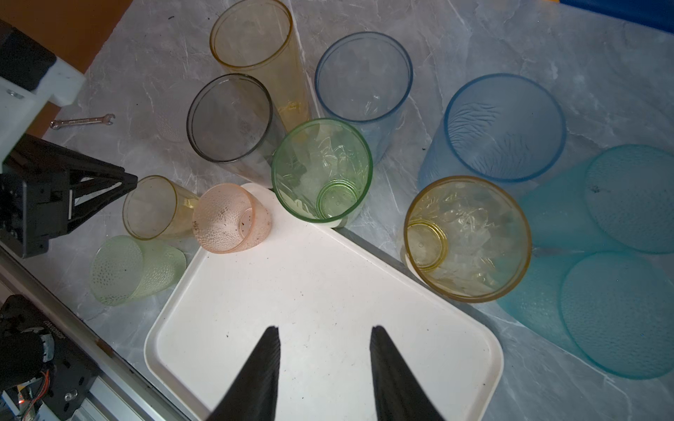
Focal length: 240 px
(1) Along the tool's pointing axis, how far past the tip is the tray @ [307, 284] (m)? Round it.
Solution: 0.17
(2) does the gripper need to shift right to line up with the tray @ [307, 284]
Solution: no
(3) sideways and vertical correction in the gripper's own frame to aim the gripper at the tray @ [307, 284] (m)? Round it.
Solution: left 0.03, then down 0.14
